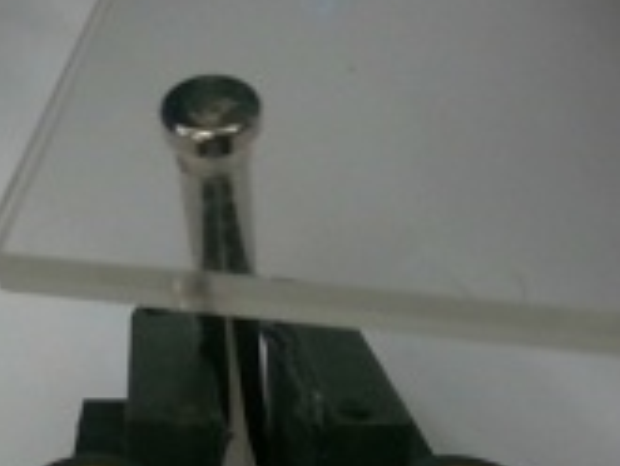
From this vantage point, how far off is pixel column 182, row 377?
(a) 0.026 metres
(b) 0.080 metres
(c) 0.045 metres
(b)
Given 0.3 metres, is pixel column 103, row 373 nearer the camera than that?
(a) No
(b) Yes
(b)
